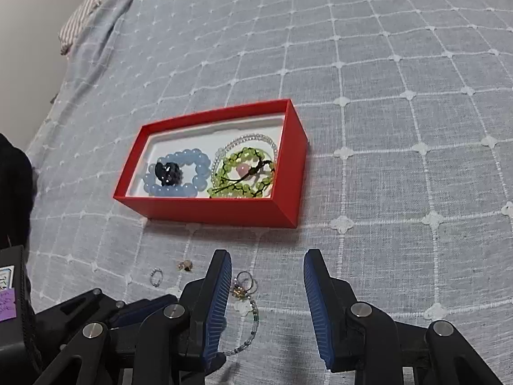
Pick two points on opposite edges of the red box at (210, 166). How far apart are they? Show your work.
Actual size ≈ 10.8 cm
Opposite edges: (208, 223), (213, 109)
Apparent size = √((213 - 208)² + (223 - 109)²) = 114 px
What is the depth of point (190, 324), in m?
0.074
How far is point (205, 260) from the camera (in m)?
0.242
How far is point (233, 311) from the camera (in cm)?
20.7
